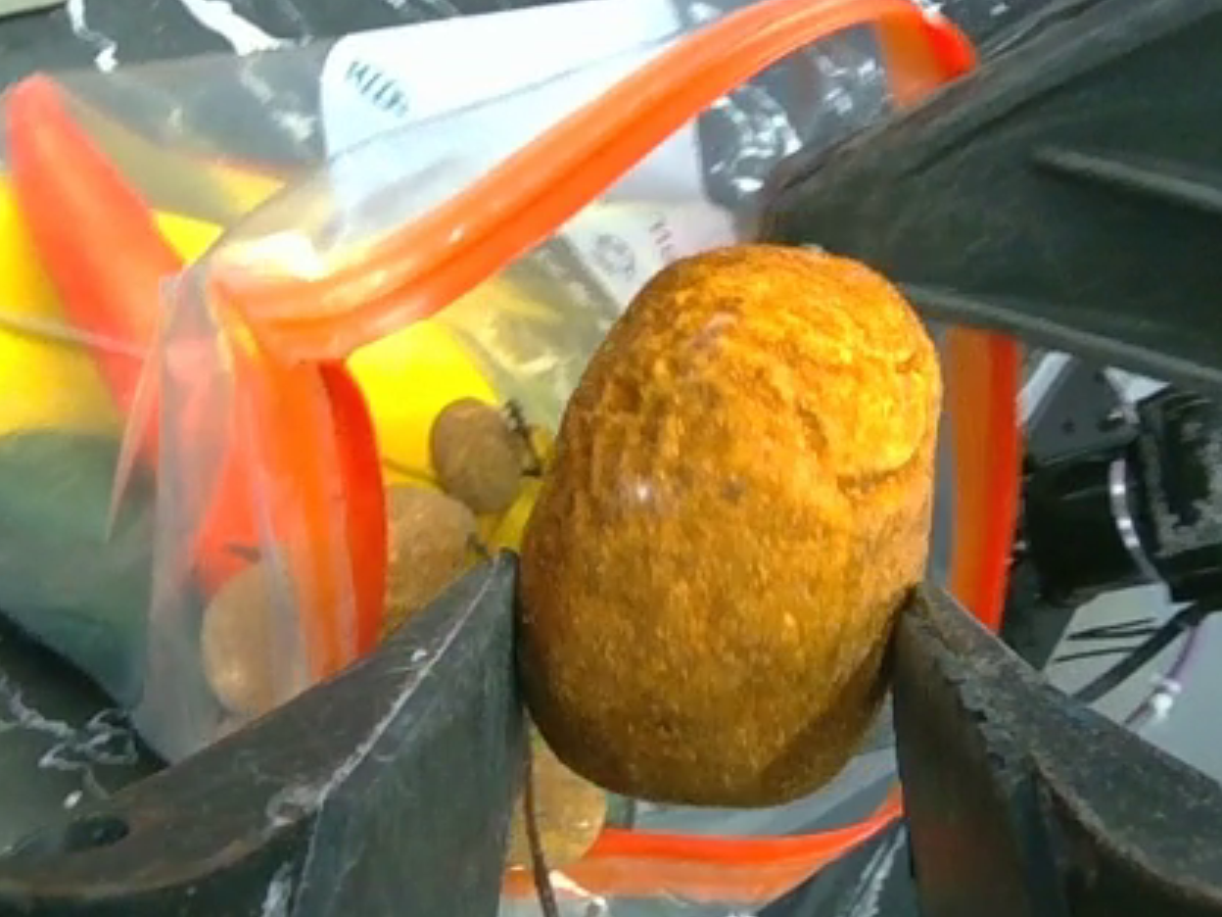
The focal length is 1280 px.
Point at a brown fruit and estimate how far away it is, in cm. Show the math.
Location: (724, 545)
Edges: (646, 796), (819, 253)
Span in pixels = sqrt((819 - 646)^2 + (796 - 253)^2) = 570 px
Physical span ≈ 6.1 cm
Depth = focal length * physical span / span in pixels = 1280 * 6.1 / 570 = 13.7 cm
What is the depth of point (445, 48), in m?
0.185
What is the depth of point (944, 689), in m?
0.109
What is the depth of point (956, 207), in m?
0.159
